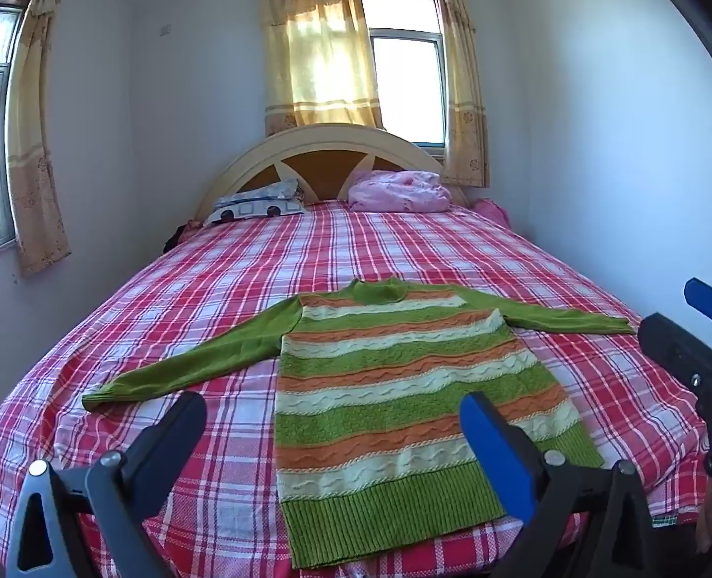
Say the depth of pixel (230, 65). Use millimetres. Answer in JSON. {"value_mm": 1561}
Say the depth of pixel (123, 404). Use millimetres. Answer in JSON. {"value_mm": 337}
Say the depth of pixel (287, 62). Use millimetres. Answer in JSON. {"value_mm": 1543}
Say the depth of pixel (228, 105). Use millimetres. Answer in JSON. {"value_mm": 1682}
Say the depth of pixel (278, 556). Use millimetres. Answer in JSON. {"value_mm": 197}
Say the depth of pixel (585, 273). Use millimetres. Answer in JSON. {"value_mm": 1550}
